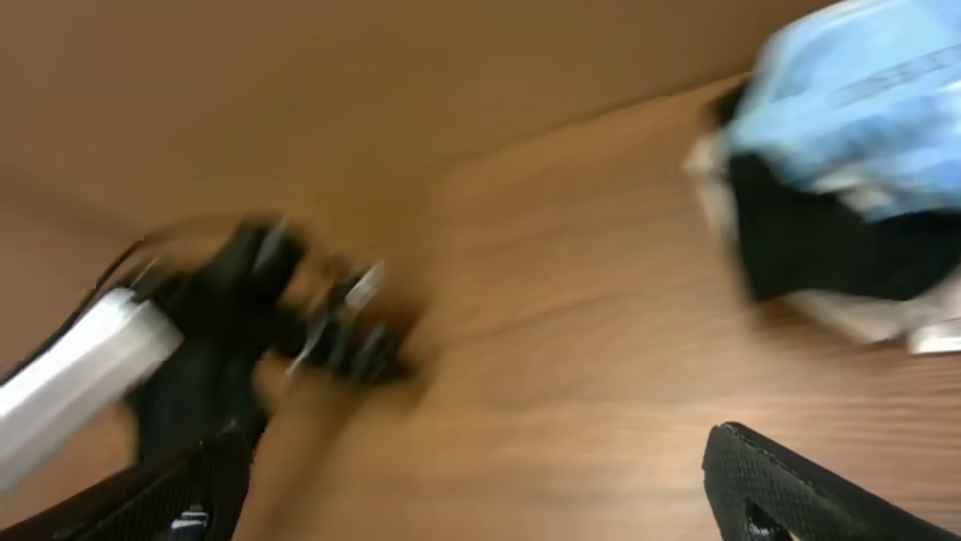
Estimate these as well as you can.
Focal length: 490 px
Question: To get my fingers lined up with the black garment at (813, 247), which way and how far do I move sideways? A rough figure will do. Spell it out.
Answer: Right: ten inches

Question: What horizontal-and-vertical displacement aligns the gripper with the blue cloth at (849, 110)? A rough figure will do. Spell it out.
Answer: Right: nine inches / up: one inch

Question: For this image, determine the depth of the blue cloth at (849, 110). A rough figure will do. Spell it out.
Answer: Twelve inches

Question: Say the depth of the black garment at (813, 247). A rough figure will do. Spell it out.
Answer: Fourteen inches

